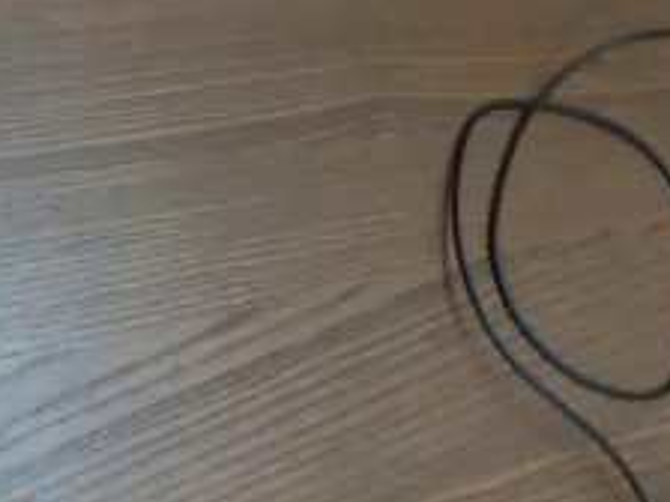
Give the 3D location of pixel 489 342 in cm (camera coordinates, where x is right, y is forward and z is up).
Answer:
(8.7, 55.9, -5.3)

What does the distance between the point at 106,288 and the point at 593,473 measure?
0.308 meters

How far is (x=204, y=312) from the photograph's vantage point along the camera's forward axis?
1.556 feet

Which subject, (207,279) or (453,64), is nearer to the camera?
(207,279)

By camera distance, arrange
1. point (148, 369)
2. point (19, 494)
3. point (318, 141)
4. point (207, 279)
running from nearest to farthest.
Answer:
point (19, 494), point (148, 369), point (207, 279), point (318, 141)

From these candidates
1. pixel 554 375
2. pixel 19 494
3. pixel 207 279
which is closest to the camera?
pixel 19 494

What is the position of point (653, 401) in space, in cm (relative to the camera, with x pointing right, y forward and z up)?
(19.8, 61.2, -9.5)

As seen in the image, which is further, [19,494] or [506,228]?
[506,228]

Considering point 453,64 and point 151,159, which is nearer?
point 151,159

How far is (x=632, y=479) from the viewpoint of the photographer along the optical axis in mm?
585

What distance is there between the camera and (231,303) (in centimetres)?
48.3

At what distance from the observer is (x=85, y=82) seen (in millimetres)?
478

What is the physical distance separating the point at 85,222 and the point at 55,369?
0.072 m

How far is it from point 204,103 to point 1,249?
135 millimetres

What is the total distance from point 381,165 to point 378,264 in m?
0.058

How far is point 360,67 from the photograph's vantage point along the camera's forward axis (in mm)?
567

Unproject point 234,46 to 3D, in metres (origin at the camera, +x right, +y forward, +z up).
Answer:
(-0.054, 0.528, 0.108)

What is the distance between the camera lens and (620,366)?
0.606 m

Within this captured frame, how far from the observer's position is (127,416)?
0.440 metres

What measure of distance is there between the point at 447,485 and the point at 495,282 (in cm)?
12.4

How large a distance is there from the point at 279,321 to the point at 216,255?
0.151 ft

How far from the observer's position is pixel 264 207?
20.00 inches

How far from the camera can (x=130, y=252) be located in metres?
0.464
